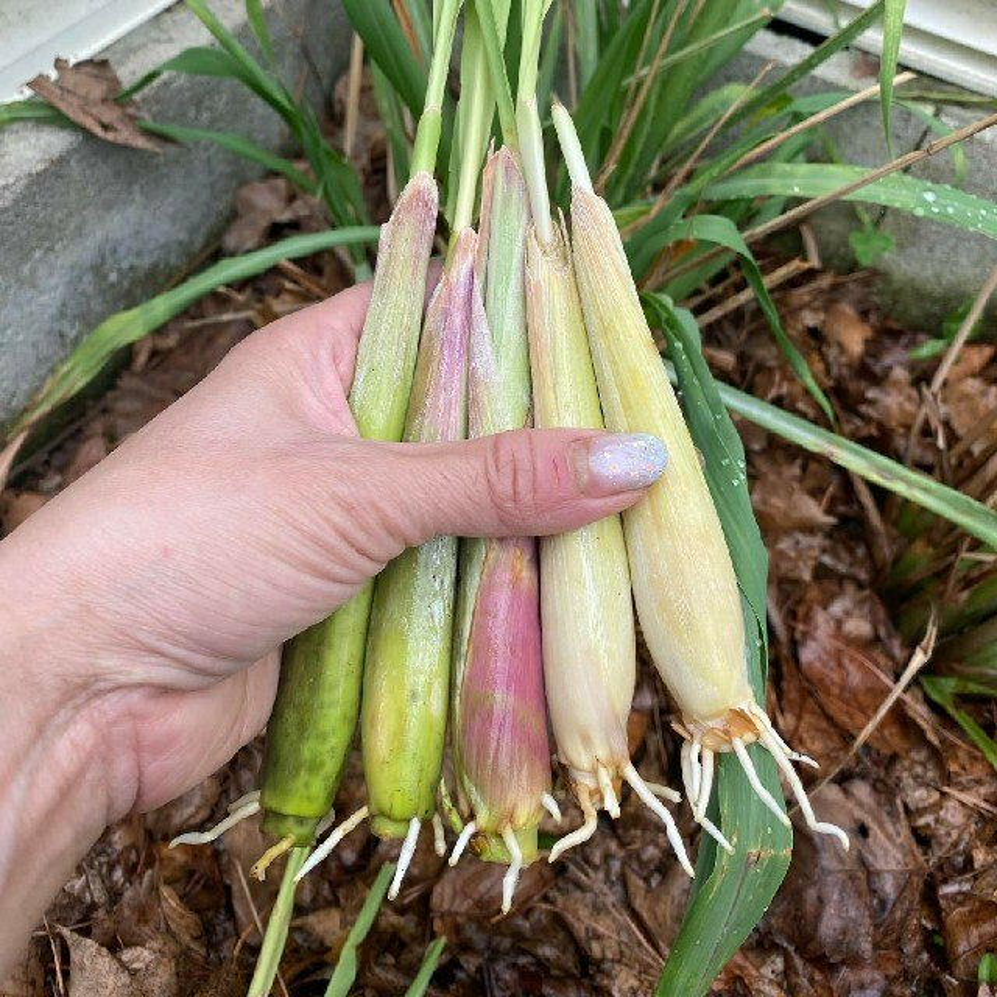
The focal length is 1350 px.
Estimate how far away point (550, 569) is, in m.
0.28
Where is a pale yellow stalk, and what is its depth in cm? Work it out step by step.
Location: (673, 517)
Endpoints: (561, 112), (779, 817)
Size in the image = sqrt((779 - 561)**2 + (817 - 112)**2) = 738 px
Physical size ~ 14.9 cm
Distance from the camera = focal length * physical size / size in the image = 1350 * 14.9 / 738 = 27.3 cm
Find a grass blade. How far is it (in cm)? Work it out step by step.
Location: (756, 282)
Endpoints: (695, 215), (834, 419)
Size in the image = sqrt((834 - 695)**2 + (419 - 215)**2) = 247 px
Physical size ~ 5.7 cm
Distance from the camera = focal length * physical size / size in the image = 1350 * 5.7 / 247 = 31.2 cm
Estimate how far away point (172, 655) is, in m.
0.28
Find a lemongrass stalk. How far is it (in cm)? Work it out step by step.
Location: (502, 574)
Endpoints: (502, 150), (502, 904)
Size in the image = 904 - 150 = 754 px
Physical size ~ 15.4 cm
Distance from the camera = focal length * physical size / size in the image = 1350 * 15.4 / 754 = 27.6 cm
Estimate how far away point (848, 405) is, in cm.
40.0
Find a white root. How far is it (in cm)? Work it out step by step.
Location: (801, 792)
Endpoints: (762, 732), (846, 851)
Size in the image = sqrt((846 - 762)**2 + (851 - 732)**2) = 146 px
Physical size ~ 2.8 cm
Distance from the camera = focal length * physical size / size in the image = 1350 * 2.8 / 146 = 25.9 cm
